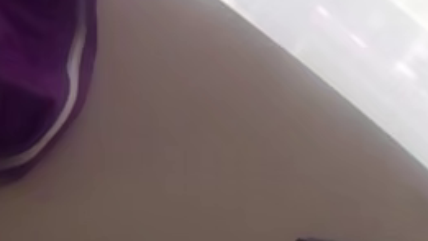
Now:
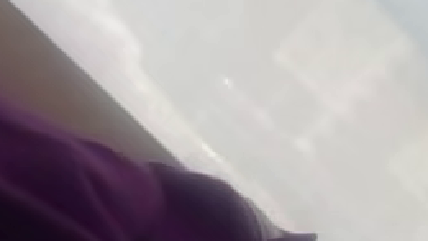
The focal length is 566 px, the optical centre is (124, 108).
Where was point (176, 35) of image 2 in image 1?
out of view
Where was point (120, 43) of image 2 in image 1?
out of view
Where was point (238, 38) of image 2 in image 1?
out of view
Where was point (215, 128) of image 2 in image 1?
[317, 57]
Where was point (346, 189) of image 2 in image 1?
out of view
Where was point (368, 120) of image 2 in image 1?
out of view
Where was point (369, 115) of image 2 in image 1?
out of view
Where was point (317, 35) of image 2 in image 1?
out of view
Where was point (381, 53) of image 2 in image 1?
out of view
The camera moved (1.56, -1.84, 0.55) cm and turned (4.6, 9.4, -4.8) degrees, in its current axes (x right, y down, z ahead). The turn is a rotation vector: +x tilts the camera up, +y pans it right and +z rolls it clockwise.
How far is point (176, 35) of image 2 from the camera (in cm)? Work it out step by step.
Same point in image 1: out of view, so can't triangulate
Depth by eye ≈ 69.1 cm
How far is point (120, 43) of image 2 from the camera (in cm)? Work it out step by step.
Same point in image 1: out of view, so can't triangulate
Depth by eye ≈ 74.2 cm
